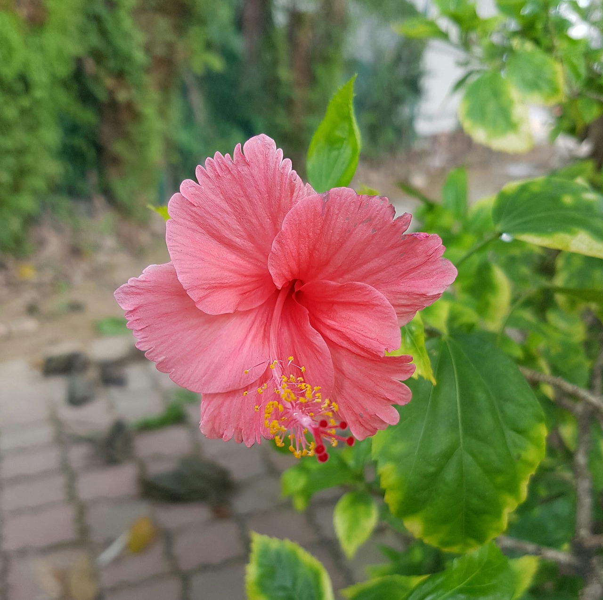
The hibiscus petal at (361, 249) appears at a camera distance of 305 mm.
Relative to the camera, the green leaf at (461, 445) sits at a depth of 352 mm.
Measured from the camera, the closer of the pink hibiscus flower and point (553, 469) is the pink hibiscus flower.
